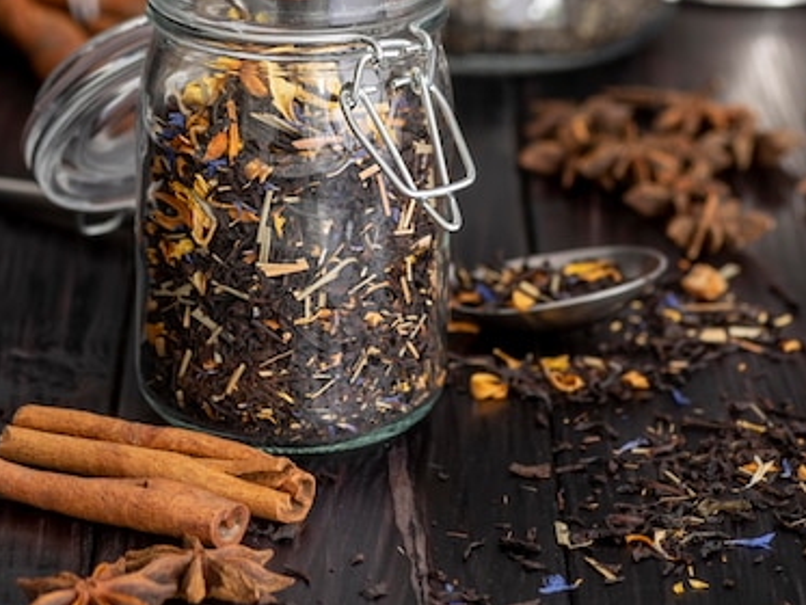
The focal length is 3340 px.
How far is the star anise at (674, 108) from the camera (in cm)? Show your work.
Opposite edges: (614, 99), (756, 118)
Physical span: about 3.9 cm
Apparent span = sqrt((756 - 614)^2 + (118 - 99)^2) = 143 px
Distance = focal length * physical span / apparent span = 3340 * 3.9 / 143 = 91.1 cm
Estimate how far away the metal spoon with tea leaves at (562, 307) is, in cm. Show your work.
Opposite edges: (452, 303), (667, 269)
Physical span: about 5.2 cm
Apparent span = sqrt((667 - 452)^2 + (303 - 269)^2) = 218 px
Distance = focal length * physical span / apparent span = 3340 * 5.2 / 218 = 79.7 cm
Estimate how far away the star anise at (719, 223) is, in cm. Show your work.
Opposite edges: (689, 260), (756, 209)
Physical span: about 2.1 cm
Apparent span = sqrt((756 - 689)^2 + (260 - 209)^2) = 84 px
Distance = focal length * physical span / apparent span = 3340 * 2.1 / 84 = 83.5 cm
